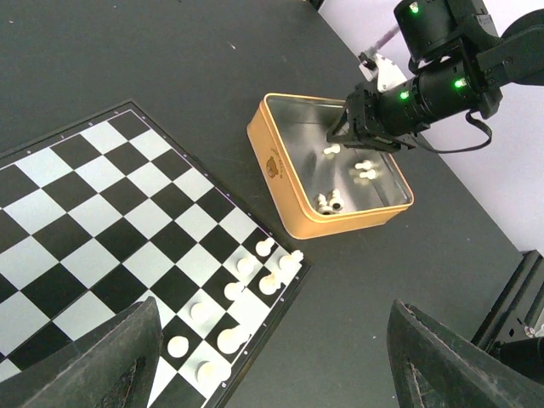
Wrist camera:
depth reading for pixel 431,179 = 60.0 centimeters.
estimated depth of pixel 52,168 = 29.6 centimeters.
pixel 378,66/pixel 525,95 closer to camera = Pixel 378,66.
depth reading for pixel 231,235 = 34.3 centimeters.
pixel 123,119 z-depth = 35.6 centimeters.
